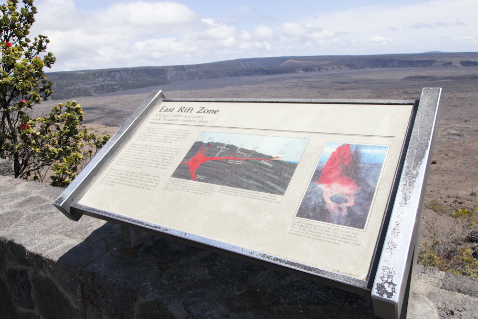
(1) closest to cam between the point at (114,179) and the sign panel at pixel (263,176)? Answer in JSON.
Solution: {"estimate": "sign panel at pixel (263,176)"}
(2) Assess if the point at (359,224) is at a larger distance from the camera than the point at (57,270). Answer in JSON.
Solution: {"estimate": false}
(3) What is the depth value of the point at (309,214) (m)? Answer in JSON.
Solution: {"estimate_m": 1.38}
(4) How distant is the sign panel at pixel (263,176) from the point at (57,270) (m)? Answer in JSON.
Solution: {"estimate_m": 0.95}
